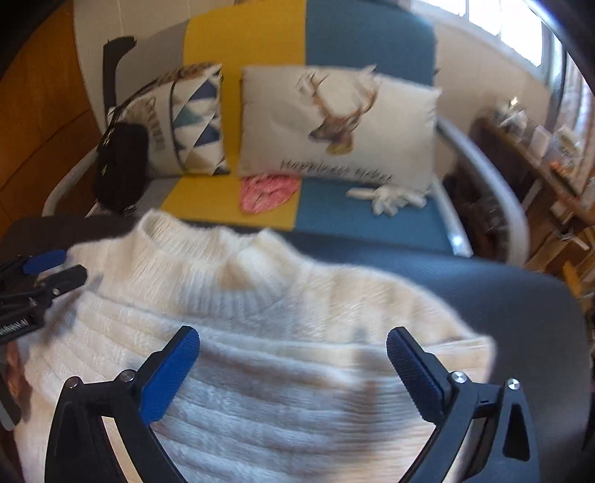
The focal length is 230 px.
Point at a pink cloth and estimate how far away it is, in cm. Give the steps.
Position in the image: (263, 193)
Endpoints: (240, 194), (293, 194)
Apparent span = 293 - 240 = 53 px
Physical span: about 12.9 cm
Depth = focal length * physical span / apparent span = 230 * 12.9 / 53 = 56.0 cm
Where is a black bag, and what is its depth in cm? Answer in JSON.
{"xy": [121, 181], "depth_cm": 47.9}
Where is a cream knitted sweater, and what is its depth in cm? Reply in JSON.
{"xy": [292, 391], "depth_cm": 10.6}
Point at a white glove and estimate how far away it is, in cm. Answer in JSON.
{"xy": [387, 198], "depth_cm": 49.6}
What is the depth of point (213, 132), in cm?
51.9
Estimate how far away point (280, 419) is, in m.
0.10
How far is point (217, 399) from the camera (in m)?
0.10
